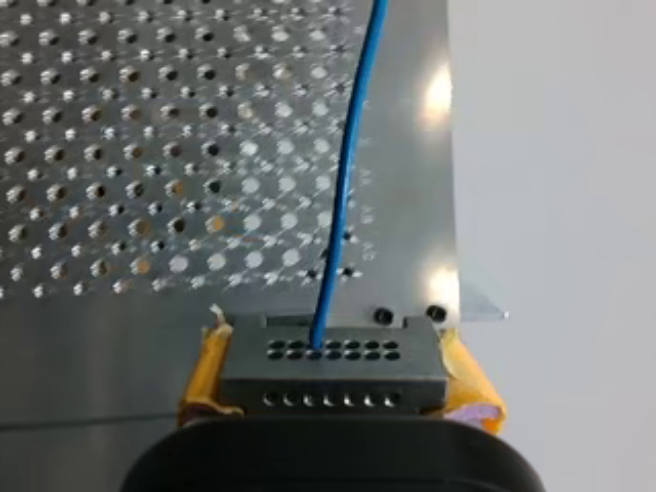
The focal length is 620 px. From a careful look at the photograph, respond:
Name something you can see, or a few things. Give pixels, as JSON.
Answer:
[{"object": "grey connector", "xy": [335, 363]}]

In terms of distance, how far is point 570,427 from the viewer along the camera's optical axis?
14.97 inches

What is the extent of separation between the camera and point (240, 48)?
0.334m

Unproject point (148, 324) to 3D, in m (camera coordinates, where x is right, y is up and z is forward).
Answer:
(-0.095, -0.042, 0.325)

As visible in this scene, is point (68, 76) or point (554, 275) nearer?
point (68, 76)

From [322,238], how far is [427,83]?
0.104 meters

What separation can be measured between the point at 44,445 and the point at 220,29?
0.237 m

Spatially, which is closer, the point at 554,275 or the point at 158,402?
the point at 158,402

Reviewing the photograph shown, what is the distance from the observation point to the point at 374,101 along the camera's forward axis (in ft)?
1.117

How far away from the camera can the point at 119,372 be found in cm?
32.3

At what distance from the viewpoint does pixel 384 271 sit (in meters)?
0.338

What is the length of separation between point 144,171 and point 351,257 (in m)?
0.120

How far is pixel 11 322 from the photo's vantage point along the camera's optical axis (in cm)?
31.9

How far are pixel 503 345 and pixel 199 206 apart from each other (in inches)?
7.80

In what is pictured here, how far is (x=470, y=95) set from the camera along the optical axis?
1.179 feet

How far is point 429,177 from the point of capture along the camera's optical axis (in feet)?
1.123

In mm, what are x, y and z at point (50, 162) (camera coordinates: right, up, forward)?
(-145, 43, 323)
